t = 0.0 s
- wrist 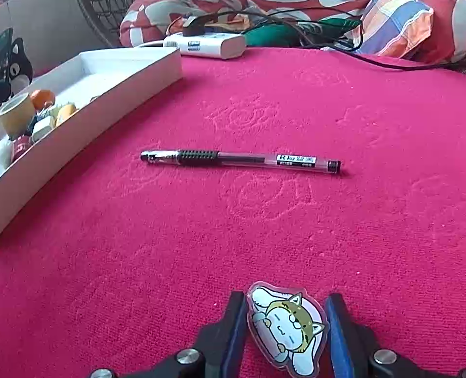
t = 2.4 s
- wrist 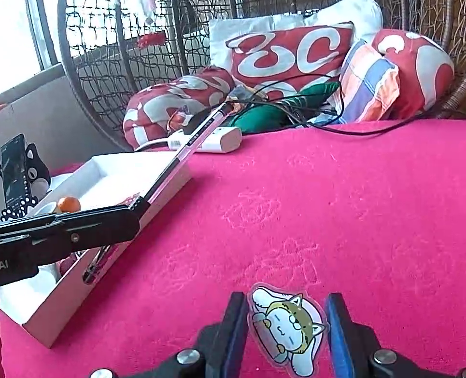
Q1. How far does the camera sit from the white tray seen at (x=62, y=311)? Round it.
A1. 10 inches

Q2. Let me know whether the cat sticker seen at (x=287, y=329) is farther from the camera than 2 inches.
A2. Yes

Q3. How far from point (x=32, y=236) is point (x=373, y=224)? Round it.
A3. 10 inches

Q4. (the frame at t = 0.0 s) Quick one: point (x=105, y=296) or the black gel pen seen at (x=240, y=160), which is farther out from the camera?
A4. The black gel pen seen at (x=240, y=160)

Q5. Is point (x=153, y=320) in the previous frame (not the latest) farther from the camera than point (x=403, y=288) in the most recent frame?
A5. No

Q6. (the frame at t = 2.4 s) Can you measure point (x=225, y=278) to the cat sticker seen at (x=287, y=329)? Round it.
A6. 6 inches

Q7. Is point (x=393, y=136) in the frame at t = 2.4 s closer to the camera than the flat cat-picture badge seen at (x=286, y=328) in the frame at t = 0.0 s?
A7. No

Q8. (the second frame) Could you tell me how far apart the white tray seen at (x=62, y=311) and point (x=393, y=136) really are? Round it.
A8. 18 inches

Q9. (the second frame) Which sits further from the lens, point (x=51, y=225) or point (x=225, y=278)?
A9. Point (x=225, y=278)

